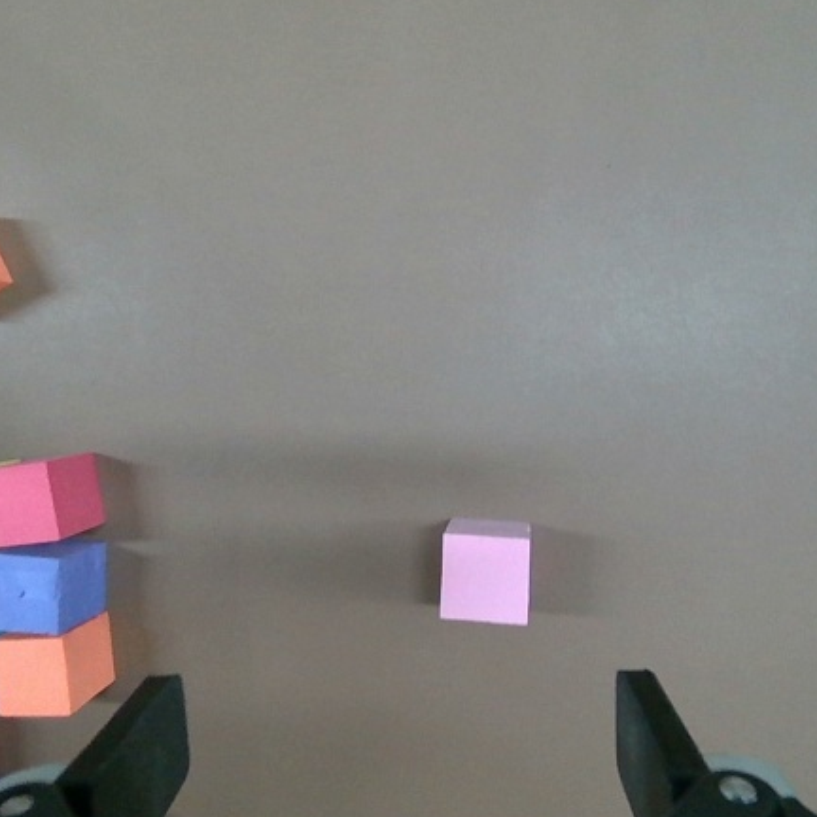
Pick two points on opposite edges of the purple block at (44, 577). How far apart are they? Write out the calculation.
Real span ≈ 6.5 cm
Endpoints: (44, 545), (44, 634)
Span in pixels = 634 - 545 = 89 px
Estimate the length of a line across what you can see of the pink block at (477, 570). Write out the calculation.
Real span ≈ 5.8 cm
Endpoints: (444, 569), (529, 573)
Span in pixels = sqrt((529 - 444)^2 + (573 - 569)^2) = 85 px
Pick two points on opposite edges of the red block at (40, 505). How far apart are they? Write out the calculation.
Real span ≈ 5.8 cm
Endpoints: (33, 462), (46, 540)
Span in pixels = sqrt((46 - 33)^2 + (540 - 462)^2) = 79 px
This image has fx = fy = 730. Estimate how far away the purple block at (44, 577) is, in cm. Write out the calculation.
Depth = focal length * real span / span in pixels = 730 * 6.5 / 89 = 53.3 cm
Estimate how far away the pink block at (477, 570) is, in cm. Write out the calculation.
Depth = focal length * real span / span in pixels = 730 * 5.8 / 85 = 49.8 cm
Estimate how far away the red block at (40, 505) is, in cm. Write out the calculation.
Depth = focal length * real span / span in pixels = 730 * 5.8 / 79 = 53.6 cm
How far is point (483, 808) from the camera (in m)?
0.570
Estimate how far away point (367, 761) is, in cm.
57.9
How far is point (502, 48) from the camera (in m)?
0.530
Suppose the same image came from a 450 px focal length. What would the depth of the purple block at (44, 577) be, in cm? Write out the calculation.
Depth = focal length * real span / span in pixels = 450 * 6.5 / 89 = 32.9 cm
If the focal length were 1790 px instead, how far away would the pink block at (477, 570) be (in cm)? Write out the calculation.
Depth = focal length * real span / span in pixels = 1790 * 5.8 / 85 = 122.1 cm
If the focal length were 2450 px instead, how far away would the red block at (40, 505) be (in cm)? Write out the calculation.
Depth = focal length * real span / span in pixels = 2450 * 5.8 / 79 = 179.9 cm
